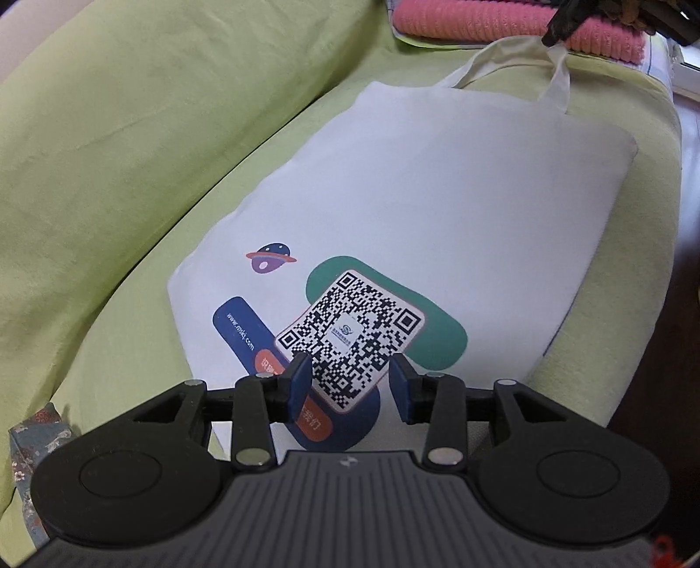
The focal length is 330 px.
range to point (x=257, y=85)	40.6 centimeters
more distant: point (x=409, y=294) or point (x=519, y=30)	point (x=519, y=30)
point (x=366, y=49) depth value	48.8 centimeters
straight-line distance point (x=257, y=85) to point (x=519, y=30)	38.1 centimeters
